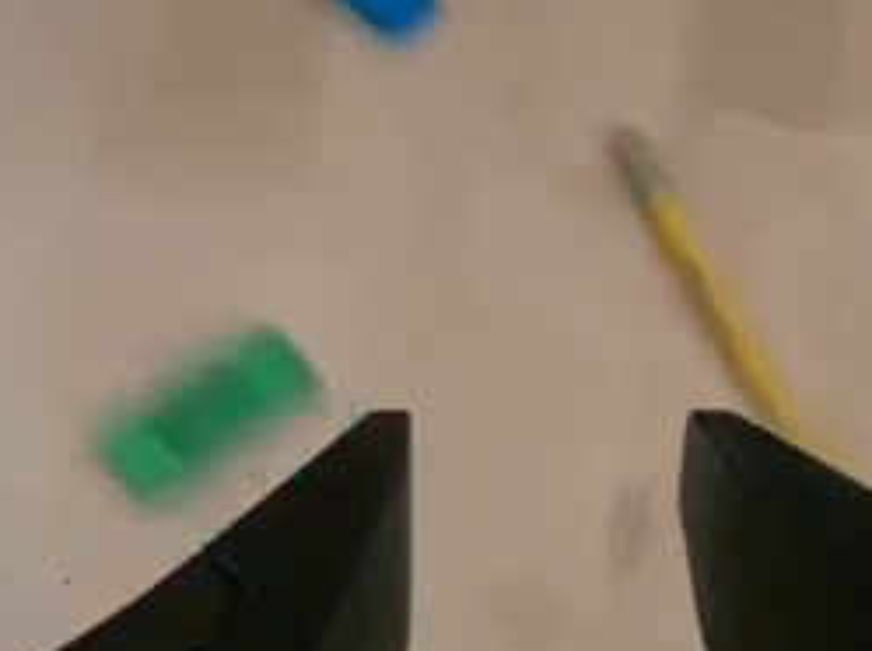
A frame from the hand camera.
Imagine arms parked at each side of the frame. Which arm, left or right, would need to stretch more to reach the green eraser?

right

Does moving the green eraser to the image centre require increasing its x-coordinate?

yes

